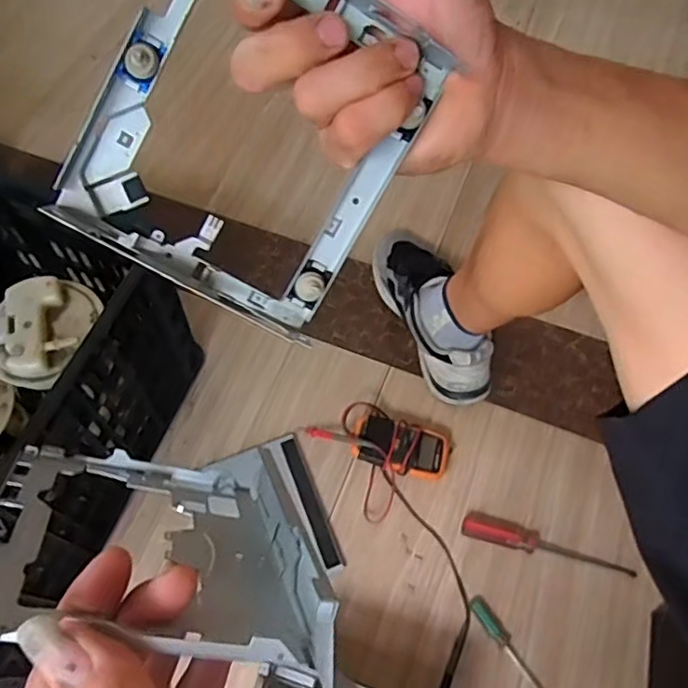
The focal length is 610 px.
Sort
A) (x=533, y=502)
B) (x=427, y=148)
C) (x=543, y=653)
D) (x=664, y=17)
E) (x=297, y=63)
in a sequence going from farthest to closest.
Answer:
(x=664, y=17)
(x=533, y=502)
(x=543, y=653)
(x=427, y=148)
(x=297, y=63)

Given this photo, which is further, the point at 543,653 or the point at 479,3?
the point at 543,653

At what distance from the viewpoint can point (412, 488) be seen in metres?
0.776

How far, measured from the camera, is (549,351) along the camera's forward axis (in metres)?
0.882

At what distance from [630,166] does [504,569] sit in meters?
0.548

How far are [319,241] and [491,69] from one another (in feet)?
0.349

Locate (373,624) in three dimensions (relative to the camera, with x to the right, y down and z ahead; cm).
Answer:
(3.1, 31.0, 69.7)

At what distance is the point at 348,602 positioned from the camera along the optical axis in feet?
2.307

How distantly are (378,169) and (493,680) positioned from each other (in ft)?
2.003

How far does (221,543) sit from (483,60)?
0.248 meters

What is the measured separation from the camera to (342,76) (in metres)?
0.244

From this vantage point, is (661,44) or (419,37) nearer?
(419,37)

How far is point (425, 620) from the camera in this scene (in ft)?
2.323

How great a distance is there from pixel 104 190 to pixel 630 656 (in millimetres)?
727

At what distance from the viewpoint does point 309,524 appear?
2.430 feet

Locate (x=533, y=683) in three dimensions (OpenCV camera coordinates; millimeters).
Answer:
(198, 357, 676)

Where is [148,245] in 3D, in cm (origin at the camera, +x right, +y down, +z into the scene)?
(-8.7, -4.4, 26.4)

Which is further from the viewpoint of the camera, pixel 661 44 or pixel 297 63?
pixel 661 44

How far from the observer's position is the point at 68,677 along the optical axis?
0.607 ft

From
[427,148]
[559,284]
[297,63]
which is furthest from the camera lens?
[559,284]

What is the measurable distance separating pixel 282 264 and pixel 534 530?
521mm

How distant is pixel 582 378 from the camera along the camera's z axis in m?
0.864

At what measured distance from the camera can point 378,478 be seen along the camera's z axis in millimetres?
777
